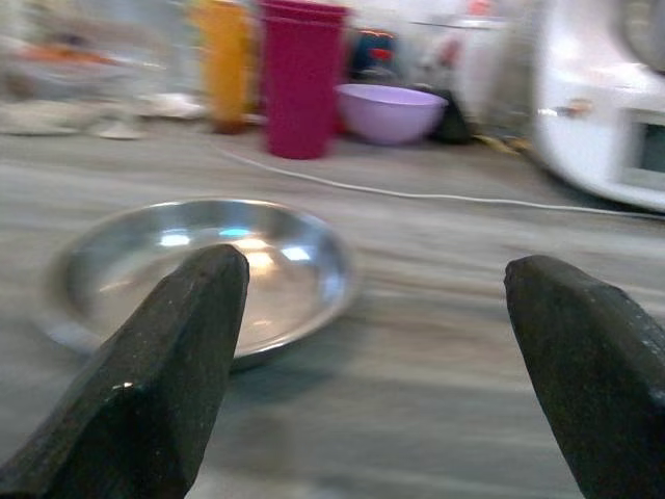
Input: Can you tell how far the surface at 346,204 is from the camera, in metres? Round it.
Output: From the lens, the surface at 346,204 is about 0.38 metres away.
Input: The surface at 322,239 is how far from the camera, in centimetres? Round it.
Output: The depth of the surface at 322,239 is 25 centimetres.
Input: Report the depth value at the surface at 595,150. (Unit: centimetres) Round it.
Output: The camera sees the surface at 595,150 at a depth of 42 centimetres.
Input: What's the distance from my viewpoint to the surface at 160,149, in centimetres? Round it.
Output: The z-distance from the camera to the surface at 160,149 is 46 centimetres.
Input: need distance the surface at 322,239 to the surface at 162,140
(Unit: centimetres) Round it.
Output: A straight line from the surface at 322,239 to the surface at 162,140 would be 32 centimetres long.
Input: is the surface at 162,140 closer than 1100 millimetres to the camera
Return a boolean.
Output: True
